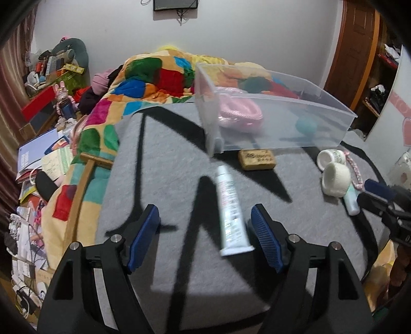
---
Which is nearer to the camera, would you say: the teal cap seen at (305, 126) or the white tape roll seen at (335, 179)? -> white tape roll
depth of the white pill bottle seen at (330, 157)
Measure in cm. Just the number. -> 15.3
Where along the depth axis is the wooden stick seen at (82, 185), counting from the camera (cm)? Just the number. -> 24.6
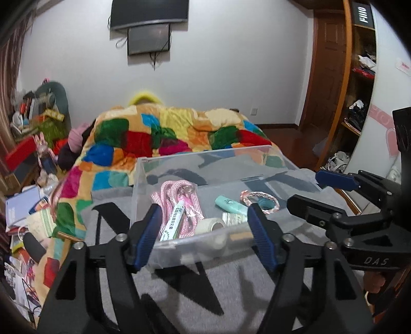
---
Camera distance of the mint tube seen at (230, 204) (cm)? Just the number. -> 24.6
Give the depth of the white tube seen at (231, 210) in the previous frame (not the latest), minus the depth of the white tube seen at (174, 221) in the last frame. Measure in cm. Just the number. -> -5.6
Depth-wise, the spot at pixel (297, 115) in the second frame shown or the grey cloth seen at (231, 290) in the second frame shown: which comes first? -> grey cloth seen at (231, 290) in the second frame shown
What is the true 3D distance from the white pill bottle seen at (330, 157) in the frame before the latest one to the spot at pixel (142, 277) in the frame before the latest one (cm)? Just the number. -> 23.5
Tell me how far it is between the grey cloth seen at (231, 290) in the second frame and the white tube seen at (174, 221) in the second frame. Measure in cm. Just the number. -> 11.3
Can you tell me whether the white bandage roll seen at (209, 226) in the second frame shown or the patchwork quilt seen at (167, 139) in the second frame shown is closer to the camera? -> white bandage roll
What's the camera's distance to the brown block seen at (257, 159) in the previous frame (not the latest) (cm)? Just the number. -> 16.6
